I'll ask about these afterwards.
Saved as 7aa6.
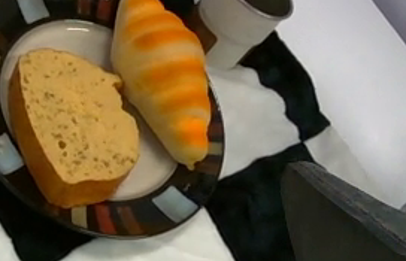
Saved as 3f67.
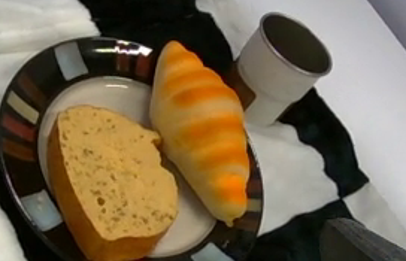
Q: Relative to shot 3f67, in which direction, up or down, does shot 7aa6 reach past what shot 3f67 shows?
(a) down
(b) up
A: a
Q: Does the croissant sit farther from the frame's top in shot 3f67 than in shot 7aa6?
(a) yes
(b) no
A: a
